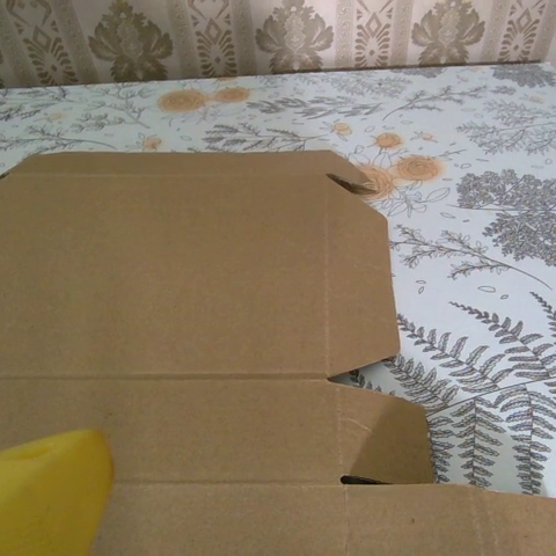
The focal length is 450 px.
Question: What's the lateral misalignment of the cardboard at (168, 301) relative to the jaws?
A) 74 mm to the right
B) 74 mm to the left
Answer: B

Question: Quick check: fingertips to the cardboard at (168, 301), along the approach axis, how far?
A) 27 mm
B) 113 mm
C) 55 mm
D) 13 mm
Answer: B

